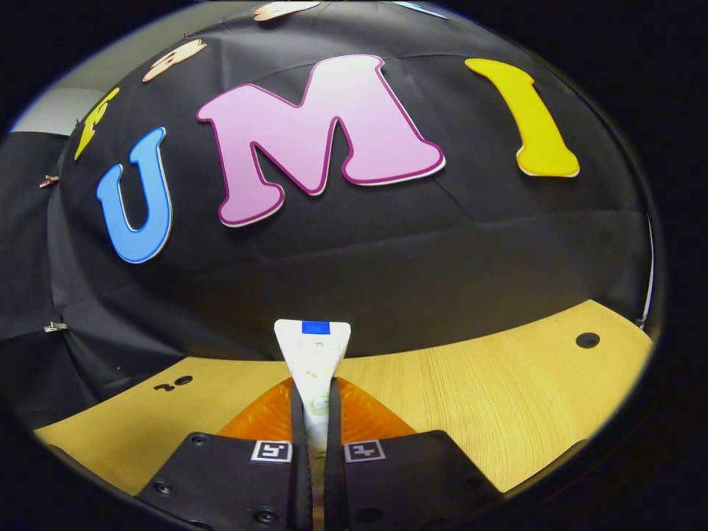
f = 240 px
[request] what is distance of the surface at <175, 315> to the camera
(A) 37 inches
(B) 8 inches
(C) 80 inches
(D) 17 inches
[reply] D
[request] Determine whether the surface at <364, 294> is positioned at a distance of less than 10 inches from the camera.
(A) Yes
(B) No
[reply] B
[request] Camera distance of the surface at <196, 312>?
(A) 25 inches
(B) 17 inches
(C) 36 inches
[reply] B
